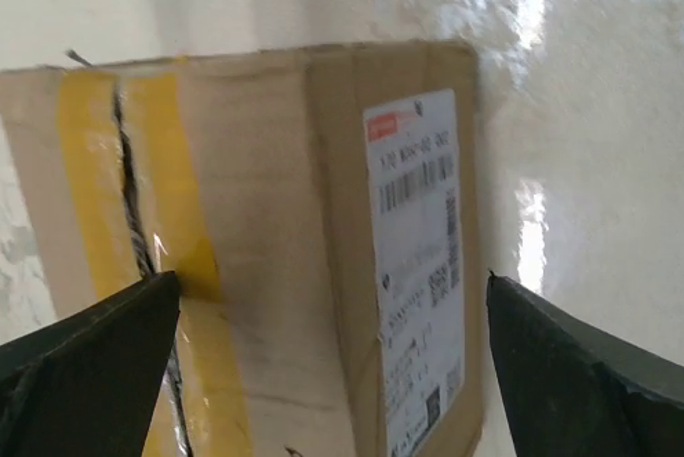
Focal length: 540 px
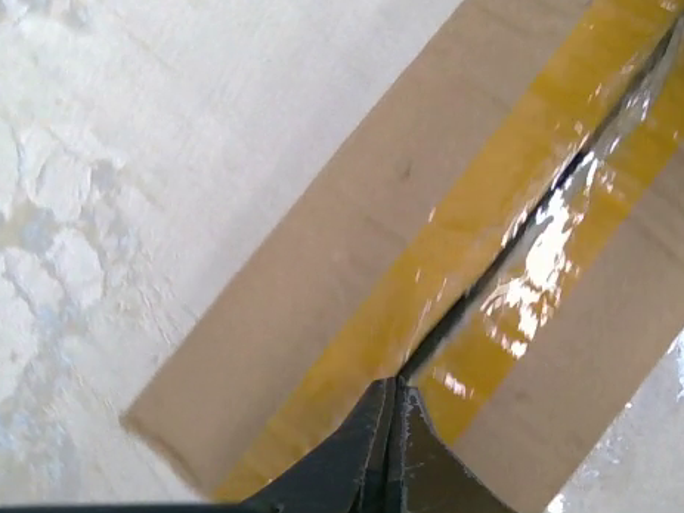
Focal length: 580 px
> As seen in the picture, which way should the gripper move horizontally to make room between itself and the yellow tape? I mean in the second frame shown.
Left.
